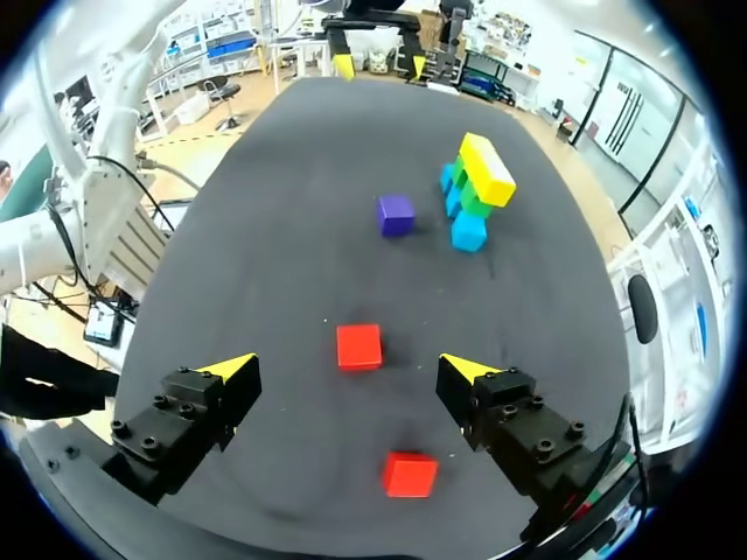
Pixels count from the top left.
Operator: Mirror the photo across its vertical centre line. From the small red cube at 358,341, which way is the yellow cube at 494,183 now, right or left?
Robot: Left
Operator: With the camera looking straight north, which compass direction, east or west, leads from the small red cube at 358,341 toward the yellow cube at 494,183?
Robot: East
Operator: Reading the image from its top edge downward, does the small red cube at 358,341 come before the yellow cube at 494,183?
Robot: No
